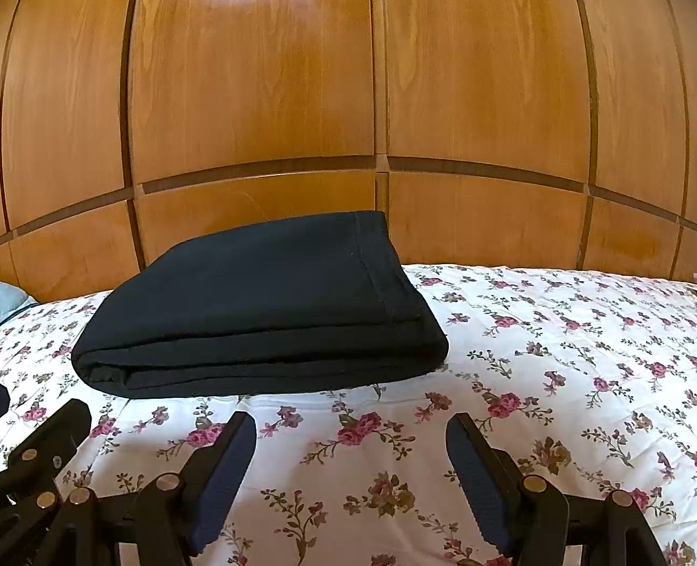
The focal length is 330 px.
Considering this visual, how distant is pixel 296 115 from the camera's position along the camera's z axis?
1.348ft

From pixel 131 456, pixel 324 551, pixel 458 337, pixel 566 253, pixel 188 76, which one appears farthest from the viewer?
pixel 566 253

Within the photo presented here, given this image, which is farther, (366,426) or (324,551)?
(366,426)

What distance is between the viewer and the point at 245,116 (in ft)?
1.331

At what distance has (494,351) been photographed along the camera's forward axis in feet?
0.825

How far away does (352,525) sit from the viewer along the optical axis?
123mm

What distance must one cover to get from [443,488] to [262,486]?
0.317 ft

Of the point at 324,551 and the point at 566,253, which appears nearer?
the point at 324,551

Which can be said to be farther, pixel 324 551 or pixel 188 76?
pixel 188 76

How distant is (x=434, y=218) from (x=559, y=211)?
234 millimetres

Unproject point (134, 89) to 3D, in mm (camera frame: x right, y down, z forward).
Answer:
(-329, -317, 365)

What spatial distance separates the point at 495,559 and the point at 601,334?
0.890 feet

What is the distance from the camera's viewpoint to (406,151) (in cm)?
43.5

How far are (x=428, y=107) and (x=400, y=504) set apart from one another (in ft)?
1.522

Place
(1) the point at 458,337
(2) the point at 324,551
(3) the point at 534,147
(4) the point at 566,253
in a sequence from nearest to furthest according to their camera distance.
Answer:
(2) the point at 324,551
(1) the point at 458,337
(3) the point at 534,147
(4) the point at 566,253

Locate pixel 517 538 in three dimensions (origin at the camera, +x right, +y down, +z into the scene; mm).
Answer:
(39, 56, 49)

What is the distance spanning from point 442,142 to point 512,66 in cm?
18.8

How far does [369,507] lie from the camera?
0.133 metres

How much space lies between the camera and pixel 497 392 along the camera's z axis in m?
0.207

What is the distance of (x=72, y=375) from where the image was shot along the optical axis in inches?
9.03

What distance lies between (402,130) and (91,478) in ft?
1.654

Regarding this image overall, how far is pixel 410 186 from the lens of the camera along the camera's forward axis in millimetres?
453

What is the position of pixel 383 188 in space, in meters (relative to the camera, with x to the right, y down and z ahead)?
(0.050, -0.135, 0.454)
